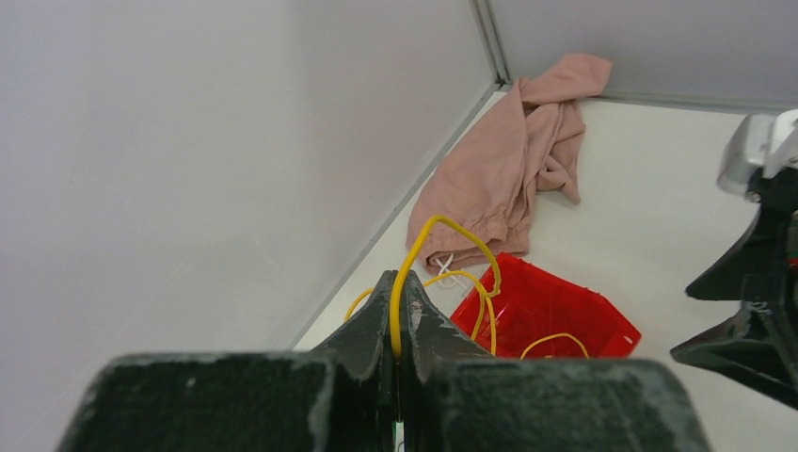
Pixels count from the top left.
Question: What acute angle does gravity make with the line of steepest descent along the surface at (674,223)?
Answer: 90°.

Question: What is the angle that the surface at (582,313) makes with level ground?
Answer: 83°.

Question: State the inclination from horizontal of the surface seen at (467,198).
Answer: 11°.

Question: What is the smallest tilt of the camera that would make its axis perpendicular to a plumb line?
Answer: 43°.

